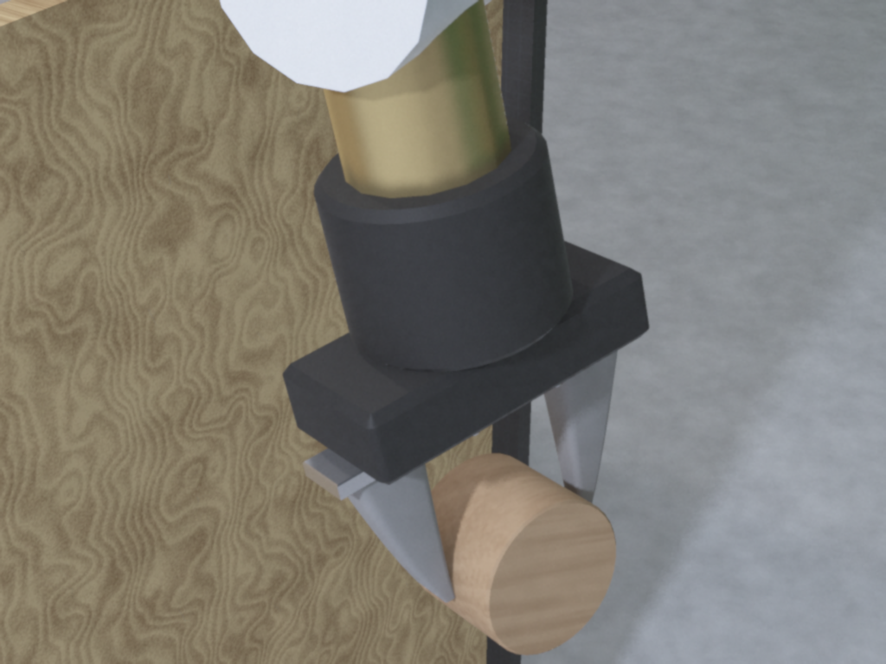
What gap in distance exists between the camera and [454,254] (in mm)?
473

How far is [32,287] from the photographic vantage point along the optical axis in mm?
757

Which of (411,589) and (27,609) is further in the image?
(411,589)

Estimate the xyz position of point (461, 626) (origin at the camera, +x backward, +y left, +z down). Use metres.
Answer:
(-1.252, -0.014, 0.223)

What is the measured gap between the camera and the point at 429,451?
1.635 feet

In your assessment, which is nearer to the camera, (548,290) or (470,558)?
(548,290)

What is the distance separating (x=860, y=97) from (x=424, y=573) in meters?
2.631

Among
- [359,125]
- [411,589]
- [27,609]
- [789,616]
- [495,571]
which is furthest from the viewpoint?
[789,616]

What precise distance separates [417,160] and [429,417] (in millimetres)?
78

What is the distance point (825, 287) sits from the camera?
7.905 ft

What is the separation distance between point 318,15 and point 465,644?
0.890 metres

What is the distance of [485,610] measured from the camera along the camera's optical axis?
1.776 ft

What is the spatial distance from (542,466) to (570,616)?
146.4 centimetres

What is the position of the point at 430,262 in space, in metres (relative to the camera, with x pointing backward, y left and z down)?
(-0.474, 0.004, -0.020)

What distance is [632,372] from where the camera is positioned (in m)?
2.211

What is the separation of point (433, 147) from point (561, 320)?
0.257 feet

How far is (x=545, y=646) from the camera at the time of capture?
56.3 centimetres

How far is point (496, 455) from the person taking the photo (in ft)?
1.904

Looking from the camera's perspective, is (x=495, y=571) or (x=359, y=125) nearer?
(x=359, y=125)

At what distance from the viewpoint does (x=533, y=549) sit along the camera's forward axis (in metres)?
0.544

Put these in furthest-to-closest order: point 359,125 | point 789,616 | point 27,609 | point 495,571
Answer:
point 789,616
point 27,609
point 495,571
point 359,125

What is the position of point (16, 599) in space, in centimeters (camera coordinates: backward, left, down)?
(-81.3, 21.0, 13.2)

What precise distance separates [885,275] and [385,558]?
1512 millimetres
